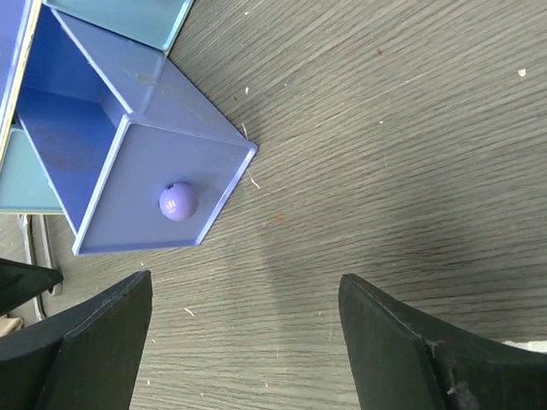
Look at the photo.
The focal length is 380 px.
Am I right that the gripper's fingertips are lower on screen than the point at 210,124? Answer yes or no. yes
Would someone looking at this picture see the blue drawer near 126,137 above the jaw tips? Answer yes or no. yes
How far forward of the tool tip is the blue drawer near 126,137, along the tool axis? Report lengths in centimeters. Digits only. 4.2
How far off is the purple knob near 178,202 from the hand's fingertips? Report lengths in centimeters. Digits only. 5.6
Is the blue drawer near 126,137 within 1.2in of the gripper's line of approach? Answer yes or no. no
